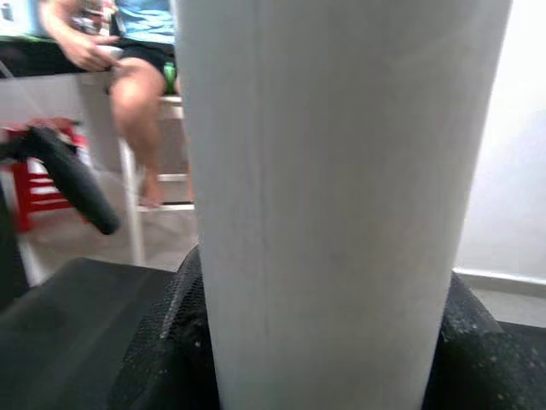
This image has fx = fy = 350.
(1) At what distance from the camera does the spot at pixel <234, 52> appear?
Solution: Approx. 4.3cm
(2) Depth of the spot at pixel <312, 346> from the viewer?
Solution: Approx. 5.2cm
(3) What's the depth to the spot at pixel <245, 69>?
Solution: Approx. 4.3cm
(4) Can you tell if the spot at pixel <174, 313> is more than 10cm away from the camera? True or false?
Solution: False
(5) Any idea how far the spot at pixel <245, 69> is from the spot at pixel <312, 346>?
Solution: Approx. 4.0cm
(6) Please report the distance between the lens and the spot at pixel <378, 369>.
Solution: Approx. 5.4cm
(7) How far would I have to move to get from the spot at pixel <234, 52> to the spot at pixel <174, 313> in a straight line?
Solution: Approx. 4.4cm
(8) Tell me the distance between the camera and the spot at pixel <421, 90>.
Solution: Approx. 4.2cm
